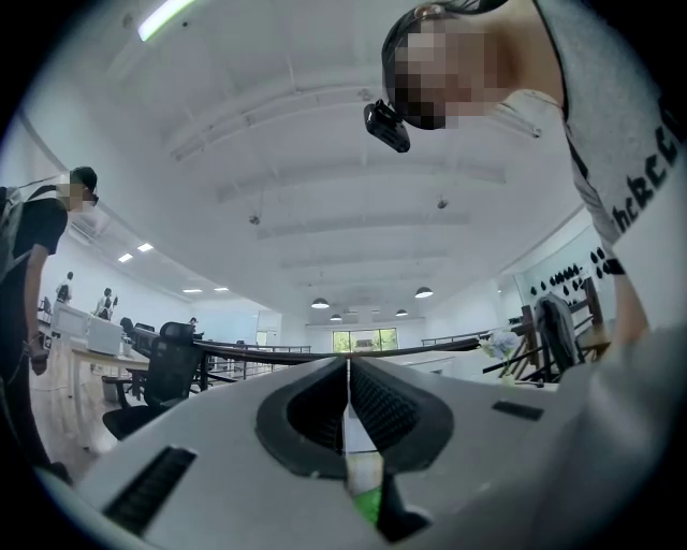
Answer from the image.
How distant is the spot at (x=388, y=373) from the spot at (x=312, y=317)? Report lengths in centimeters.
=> 689.2 cm.
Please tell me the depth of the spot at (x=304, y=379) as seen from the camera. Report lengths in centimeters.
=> 7.3 cm.
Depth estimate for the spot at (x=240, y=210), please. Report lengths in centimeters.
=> 288.2 cm.
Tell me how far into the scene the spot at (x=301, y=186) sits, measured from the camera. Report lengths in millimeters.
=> 2601 mm.
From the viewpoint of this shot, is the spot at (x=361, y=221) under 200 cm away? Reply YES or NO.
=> NO.
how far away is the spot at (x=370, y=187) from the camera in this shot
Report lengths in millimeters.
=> 2697 mm.
